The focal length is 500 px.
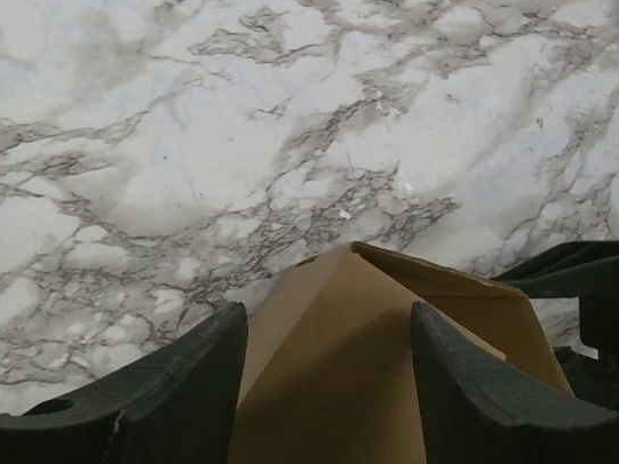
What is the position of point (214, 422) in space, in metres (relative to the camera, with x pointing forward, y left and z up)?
(0.112, 0.021, -0.043)

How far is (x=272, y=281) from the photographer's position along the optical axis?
33.6cm

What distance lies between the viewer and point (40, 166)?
12.52 inches

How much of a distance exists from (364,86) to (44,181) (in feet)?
0.728

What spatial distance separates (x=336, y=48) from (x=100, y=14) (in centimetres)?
15.8

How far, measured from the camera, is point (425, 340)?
0.389 ft

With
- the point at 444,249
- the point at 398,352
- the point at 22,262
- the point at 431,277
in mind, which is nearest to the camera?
the point at 398,352

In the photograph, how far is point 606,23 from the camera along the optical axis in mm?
419

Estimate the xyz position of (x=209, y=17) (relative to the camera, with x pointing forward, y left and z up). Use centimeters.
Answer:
(35.0, 6.7, 14.6)

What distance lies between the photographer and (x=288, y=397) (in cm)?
13.8

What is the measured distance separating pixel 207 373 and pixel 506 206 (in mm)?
327

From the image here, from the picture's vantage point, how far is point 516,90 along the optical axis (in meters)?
0.392

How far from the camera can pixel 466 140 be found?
0.378 meters

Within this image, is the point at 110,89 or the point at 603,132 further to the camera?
the point at 603,132

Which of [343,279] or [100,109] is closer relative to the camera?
[343,279]

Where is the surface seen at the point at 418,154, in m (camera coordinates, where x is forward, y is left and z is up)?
(0.368, -0.082, 0.058)

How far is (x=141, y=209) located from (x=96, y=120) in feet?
0.206

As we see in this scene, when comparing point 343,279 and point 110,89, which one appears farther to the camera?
point 110,89

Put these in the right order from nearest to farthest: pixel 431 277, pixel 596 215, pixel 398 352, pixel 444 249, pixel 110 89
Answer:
pixel 398 352
pixel 431 277
pixel 110 89
pixel 444 249
pixel 596 215

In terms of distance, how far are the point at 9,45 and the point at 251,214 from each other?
179mm

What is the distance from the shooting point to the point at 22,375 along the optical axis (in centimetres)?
30.1

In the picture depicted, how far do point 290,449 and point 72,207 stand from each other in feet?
0.795

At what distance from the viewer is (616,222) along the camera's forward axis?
0.397 m
